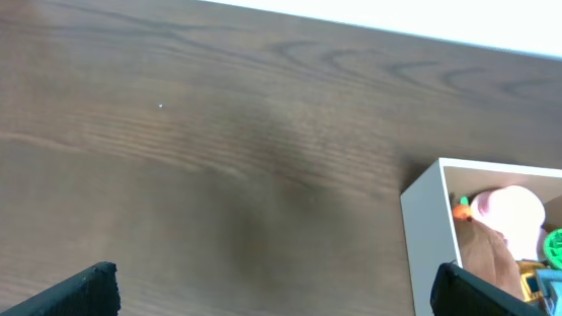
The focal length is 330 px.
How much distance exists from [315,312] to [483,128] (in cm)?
38.6

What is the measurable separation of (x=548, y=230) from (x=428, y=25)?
1.238 feet

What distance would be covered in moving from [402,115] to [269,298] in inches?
13.14

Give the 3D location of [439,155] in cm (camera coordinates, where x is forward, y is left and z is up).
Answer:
(48.1, -22.9, 0.3)

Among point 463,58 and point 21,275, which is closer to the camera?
point 21,275

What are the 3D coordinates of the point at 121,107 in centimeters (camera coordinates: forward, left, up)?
(46.5, 23.0, 7.2)

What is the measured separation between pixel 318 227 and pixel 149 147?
9.69 inches

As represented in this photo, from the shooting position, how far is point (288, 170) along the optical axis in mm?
441

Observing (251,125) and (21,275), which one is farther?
(251,125)

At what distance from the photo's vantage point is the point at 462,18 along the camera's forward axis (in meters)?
0.57

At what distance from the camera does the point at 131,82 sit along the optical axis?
0.49 meters

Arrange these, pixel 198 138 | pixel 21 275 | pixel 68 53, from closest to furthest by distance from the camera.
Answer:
pixel 21 275 < pixel 198 138 < pixel 68 53

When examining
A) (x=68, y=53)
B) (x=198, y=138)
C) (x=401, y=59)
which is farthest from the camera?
(x=401, y=59)

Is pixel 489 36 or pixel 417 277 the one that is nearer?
pixel 417 277

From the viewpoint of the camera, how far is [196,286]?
355 mm

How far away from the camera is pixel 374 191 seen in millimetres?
439

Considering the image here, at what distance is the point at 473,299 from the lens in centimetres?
7.8

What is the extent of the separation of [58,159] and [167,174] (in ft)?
0.47

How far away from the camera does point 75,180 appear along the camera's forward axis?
401 millimetres

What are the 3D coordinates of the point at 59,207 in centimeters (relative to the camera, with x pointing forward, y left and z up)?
(38.2, 26.6, -5.9)

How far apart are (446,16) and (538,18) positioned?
0.14 m

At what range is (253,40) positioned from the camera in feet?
1.85

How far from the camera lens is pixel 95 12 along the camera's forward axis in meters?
0.56
